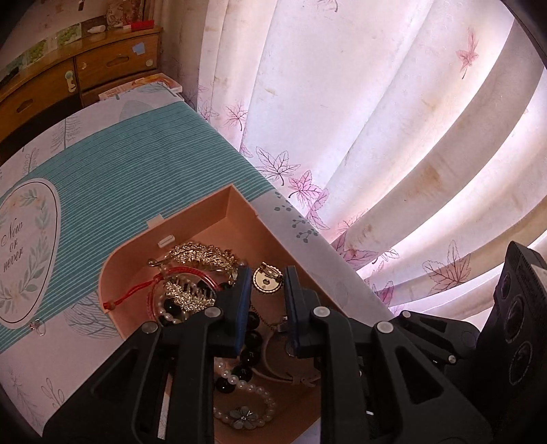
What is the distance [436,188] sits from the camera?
16.7 cm

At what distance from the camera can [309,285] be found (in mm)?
145

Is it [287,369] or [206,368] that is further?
[287,369]

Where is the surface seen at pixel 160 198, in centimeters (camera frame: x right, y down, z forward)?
(-11.0, -1.7, 19.6)

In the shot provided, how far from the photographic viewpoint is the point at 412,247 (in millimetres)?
262

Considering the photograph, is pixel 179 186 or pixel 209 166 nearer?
pixel 179 186

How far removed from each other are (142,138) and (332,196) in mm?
297

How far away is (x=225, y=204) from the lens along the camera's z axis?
0.182m

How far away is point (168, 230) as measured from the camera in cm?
14.5

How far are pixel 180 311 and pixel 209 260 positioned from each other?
0.162ft

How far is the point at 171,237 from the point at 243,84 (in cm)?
39.7

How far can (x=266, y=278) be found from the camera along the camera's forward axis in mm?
127

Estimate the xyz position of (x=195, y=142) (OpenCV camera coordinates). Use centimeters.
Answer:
(-9.4, -9.5, 25.2)

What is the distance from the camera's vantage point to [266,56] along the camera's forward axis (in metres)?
0.276

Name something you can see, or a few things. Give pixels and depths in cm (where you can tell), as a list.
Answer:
- small ring (38,324)
- red cord bracelet (155,279)
- round gold brooch (267,281): 12.7 cm
- leaf-print curtain (375,136): 22.5 cm
- pink open box (211,219): 18.4 cm
- flower (244,414)

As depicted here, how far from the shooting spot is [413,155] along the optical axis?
198mm

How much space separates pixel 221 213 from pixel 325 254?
0.375 feet

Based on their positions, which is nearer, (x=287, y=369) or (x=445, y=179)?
(x=287, y=369)
